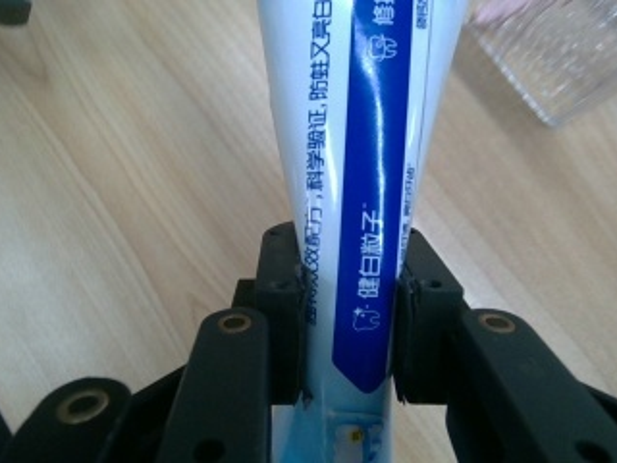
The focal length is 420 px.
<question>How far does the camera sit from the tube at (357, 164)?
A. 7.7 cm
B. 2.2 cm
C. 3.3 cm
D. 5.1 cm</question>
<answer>A.</answer>
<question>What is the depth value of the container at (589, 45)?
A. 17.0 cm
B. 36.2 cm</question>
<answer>A.</answer>
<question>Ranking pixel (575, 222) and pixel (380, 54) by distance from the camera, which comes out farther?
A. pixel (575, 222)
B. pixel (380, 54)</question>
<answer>A.</answer>
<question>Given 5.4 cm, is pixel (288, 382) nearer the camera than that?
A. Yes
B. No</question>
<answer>B.</answer>
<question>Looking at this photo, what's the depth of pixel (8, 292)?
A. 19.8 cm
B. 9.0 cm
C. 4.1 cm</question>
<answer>A.</answer>
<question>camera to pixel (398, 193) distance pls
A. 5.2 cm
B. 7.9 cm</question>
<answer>B.</answer>
